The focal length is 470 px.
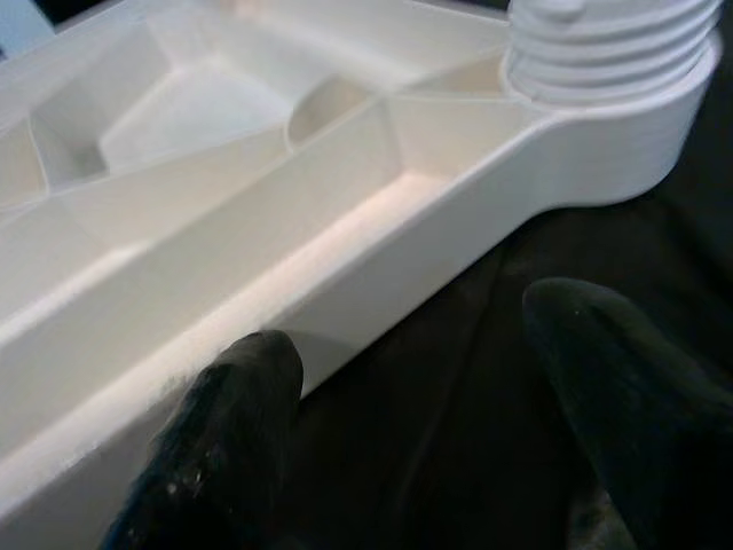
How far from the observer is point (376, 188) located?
0.156 metres

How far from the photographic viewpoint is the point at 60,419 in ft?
0.443

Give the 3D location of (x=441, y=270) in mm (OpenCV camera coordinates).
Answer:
(20, 0, 124)

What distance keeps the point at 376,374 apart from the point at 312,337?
0.024 m

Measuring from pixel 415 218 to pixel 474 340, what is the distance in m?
0.037

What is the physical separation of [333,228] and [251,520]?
0.099 m

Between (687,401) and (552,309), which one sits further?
(552,309)

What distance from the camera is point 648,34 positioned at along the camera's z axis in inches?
4.11

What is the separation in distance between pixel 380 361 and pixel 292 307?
33 millimetres

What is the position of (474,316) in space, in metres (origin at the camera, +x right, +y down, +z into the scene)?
(0.030, 0.013, 0.127)

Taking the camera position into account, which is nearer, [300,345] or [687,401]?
[687,401]

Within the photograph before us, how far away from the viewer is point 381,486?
103 mm

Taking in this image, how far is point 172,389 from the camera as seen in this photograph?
3.61 inches

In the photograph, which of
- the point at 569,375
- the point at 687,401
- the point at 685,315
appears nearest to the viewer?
the point at 687,401

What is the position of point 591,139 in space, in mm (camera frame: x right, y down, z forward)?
(59, -34, 120)

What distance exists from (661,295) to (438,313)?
5.7cm

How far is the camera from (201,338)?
0.460ft

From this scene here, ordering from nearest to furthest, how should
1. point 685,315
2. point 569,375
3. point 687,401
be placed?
point 687,401 < point 569,375 < point 685,315

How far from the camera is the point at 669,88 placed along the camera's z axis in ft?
0.375

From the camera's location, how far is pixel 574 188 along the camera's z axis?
0.134 meters

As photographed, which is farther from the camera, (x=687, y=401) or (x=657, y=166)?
(x=657, y=166)

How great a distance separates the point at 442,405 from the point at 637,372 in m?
0.054

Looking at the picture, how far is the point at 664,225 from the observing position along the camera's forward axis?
0.129 meters
